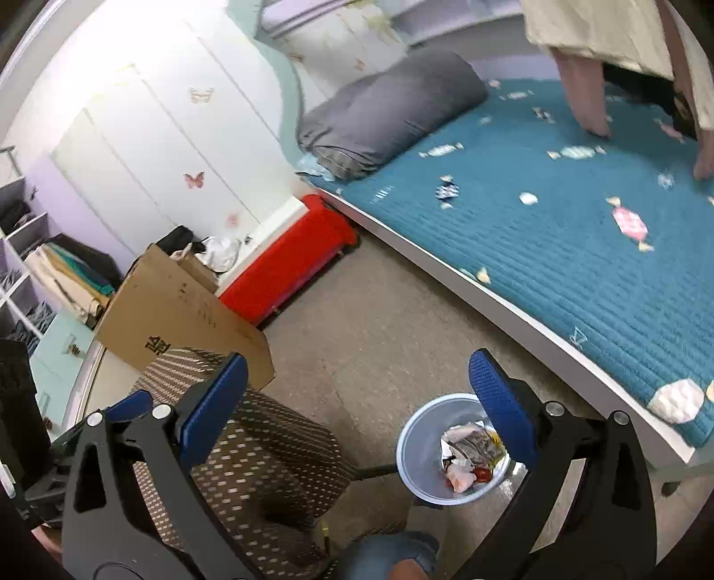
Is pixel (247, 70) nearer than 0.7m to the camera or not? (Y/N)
N
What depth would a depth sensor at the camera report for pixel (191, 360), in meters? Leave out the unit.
0.305
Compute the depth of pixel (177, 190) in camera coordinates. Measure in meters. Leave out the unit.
1.304
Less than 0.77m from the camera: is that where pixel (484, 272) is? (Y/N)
Y
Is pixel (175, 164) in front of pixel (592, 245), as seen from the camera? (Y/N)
N
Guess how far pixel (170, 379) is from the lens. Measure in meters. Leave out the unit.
0.309
